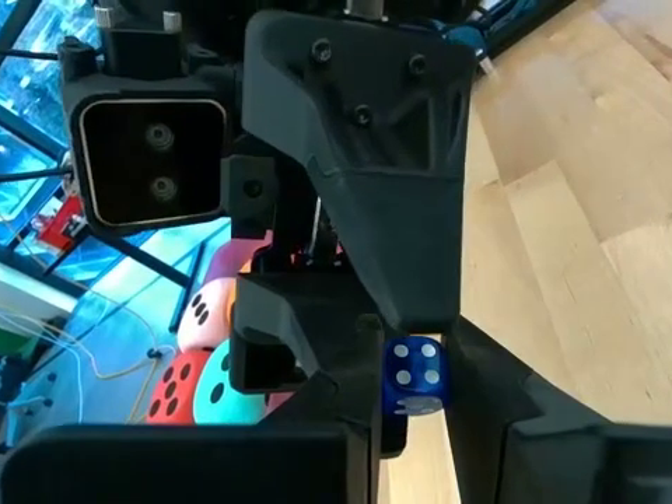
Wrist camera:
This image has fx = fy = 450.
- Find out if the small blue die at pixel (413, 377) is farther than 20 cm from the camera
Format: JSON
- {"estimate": false}
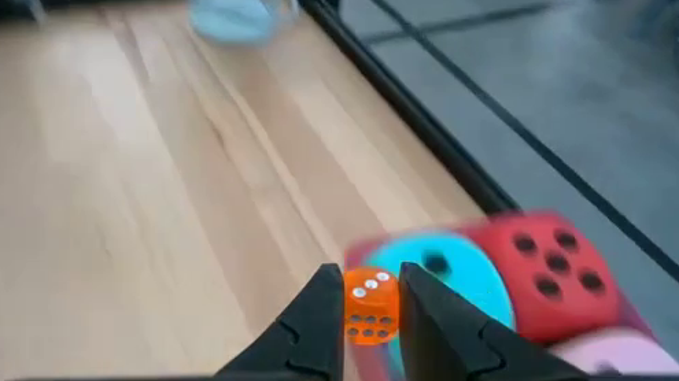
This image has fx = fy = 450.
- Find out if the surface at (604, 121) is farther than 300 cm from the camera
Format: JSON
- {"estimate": false}
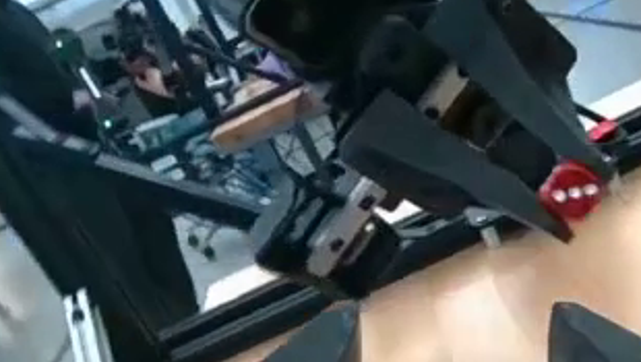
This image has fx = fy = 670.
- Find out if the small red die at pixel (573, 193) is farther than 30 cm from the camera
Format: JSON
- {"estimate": false}
